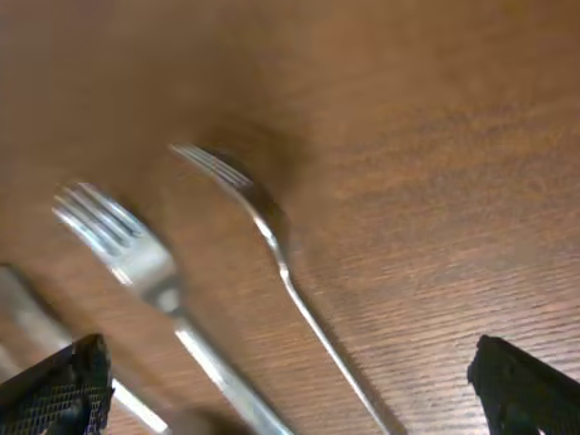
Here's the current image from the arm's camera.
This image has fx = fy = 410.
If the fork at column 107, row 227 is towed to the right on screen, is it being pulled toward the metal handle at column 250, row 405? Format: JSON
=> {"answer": "yes"}
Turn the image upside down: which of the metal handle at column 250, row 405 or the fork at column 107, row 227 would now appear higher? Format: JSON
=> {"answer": "the metal handle"}
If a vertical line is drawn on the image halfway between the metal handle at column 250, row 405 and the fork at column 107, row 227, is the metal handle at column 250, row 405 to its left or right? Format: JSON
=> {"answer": "right"}
